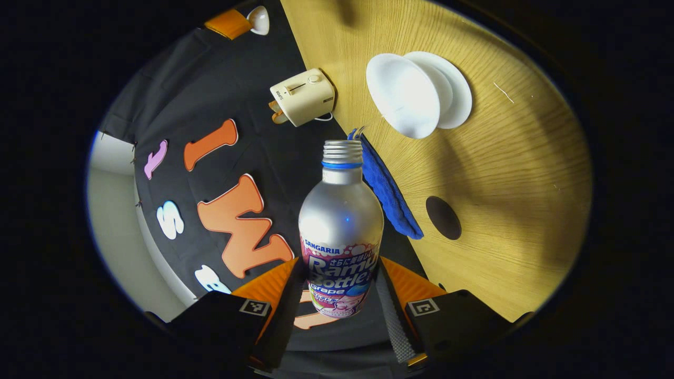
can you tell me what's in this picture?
a gripper is holding a silver grape drink bottle near a wooden table with a white bowl, a blue cloth, a dark round coaster and a cream toaster, with big colorful letters on black fabric.

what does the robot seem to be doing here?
it seems to be picking up or moving a metal drink bottle with its gripper.

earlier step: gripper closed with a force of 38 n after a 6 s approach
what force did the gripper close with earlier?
it closed with a force of 38 n.

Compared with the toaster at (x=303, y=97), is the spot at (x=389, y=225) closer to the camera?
no

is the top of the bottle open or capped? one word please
open

